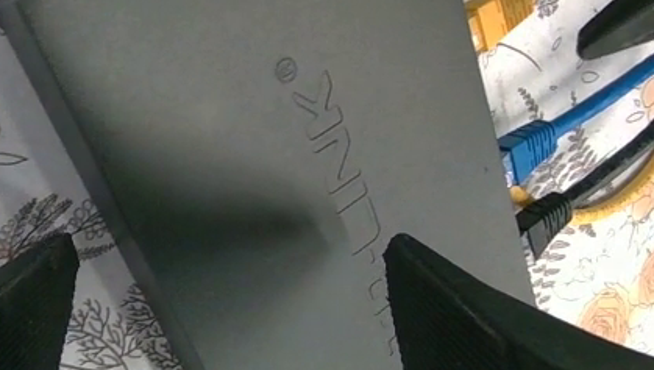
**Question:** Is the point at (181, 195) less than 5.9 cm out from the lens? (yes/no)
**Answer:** no

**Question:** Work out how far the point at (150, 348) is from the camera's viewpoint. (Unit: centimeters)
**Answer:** 16.5 cm

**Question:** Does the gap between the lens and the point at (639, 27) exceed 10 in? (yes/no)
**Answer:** no

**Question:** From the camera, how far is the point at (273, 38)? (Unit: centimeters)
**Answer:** 13.9 cm

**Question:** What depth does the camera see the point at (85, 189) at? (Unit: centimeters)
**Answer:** 14.6 cm

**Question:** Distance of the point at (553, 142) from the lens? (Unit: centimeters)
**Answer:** 21.9 cm

